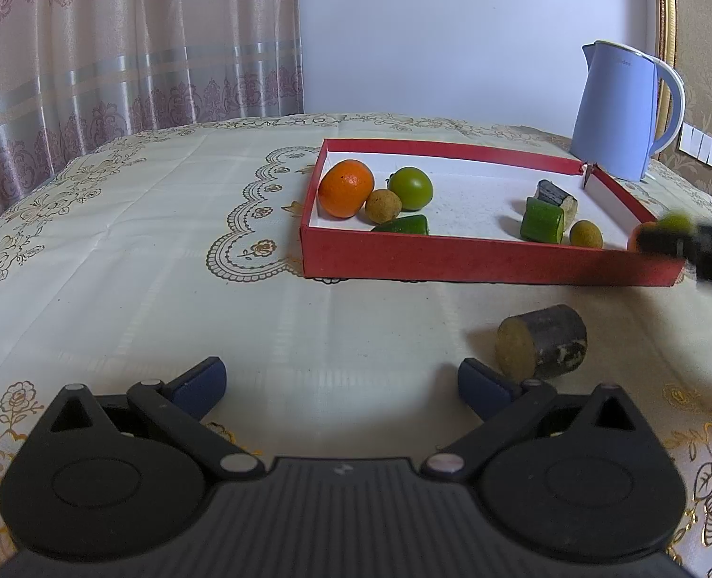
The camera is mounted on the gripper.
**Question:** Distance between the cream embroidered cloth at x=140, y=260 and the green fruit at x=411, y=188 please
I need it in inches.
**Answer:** 8.4 in or so.

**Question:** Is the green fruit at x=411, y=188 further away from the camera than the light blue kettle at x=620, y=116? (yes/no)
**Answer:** No.

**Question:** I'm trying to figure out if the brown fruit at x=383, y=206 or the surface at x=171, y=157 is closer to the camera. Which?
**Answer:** Closer: the brown fruit at x=383, y=206

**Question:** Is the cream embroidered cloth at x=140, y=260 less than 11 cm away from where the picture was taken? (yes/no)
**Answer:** No.

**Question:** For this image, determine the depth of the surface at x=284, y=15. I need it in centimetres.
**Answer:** Estimated at 98.4 cm.

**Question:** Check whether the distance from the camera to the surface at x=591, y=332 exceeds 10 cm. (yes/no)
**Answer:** Yes.

